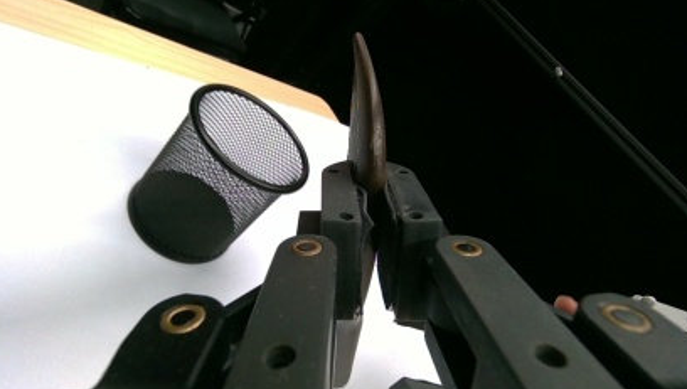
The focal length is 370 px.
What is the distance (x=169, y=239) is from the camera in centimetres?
24.6

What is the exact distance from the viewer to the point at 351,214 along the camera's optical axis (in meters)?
0.086

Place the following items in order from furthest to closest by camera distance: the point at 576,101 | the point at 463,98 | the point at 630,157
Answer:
the point at 463,98
the point at 576,101
the point at 630,157

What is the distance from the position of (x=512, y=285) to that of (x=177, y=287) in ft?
0.773

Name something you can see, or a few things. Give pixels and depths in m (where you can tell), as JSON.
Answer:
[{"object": "mesh cup", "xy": [223, 172]}, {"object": "comb", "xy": [367, 127], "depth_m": 0.098}]

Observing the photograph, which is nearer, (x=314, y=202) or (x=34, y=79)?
(x=34, y=79)

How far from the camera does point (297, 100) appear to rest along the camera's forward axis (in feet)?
2.060

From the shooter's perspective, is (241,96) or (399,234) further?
(241,96)

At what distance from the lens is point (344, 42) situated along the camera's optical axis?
4.647 ft

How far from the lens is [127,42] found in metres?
0.393

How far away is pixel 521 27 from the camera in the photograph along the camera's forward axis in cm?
113.0

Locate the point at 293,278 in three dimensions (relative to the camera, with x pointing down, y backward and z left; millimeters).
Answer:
(15, -66, 9)

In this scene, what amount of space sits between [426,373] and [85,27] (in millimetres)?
499

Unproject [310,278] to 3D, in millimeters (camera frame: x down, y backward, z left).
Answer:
(15, -66, 6)

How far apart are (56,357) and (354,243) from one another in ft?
0.612

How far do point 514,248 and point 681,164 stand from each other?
1.512ft

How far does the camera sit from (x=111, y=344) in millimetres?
198

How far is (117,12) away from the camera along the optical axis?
84.2 cm
